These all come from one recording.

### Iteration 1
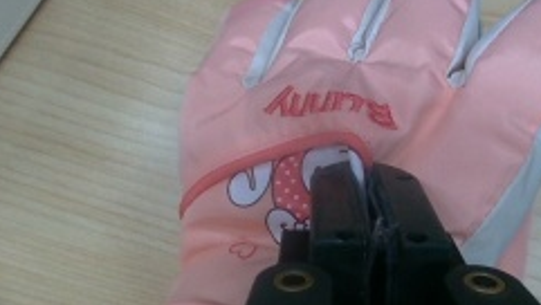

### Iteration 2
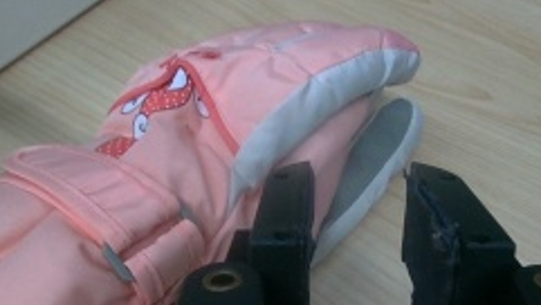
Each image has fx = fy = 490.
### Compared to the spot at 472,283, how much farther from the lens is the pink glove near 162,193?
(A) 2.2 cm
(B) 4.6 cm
B

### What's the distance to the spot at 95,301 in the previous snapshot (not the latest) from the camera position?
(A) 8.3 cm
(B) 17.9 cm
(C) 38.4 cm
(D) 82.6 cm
B

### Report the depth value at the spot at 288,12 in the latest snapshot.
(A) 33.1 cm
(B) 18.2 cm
A

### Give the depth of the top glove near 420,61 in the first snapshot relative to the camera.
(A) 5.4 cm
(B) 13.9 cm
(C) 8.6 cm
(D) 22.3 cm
B

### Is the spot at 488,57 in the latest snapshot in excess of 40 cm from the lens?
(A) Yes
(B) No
B

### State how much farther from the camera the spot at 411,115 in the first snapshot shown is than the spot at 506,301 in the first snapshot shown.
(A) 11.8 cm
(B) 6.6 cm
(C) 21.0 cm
B

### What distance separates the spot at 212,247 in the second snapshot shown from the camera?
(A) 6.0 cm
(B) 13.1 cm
B

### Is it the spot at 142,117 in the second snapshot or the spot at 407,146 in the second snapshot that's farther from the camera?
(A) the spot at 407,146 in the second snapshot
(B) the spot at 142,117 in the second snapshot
A

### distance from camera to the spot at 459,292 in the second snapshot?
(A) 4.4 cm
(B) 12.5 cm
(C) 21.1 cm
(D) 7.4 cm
D

